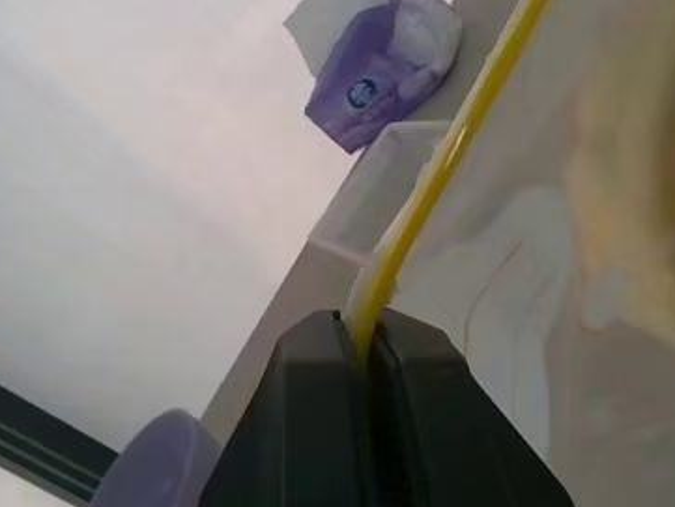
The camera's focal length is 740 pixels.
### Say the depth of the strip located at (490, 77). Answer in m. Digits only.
0.102

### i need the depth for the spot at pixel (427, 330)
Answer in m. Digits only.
0.086

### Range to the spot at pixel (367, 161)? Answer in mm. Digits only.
526

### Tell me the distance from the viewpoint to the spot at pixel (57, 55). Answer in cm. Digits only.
75.6

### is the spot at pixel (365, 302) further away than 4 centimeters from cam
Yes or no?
Yes

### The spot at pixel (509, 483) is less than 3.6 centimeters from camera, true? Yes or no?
No

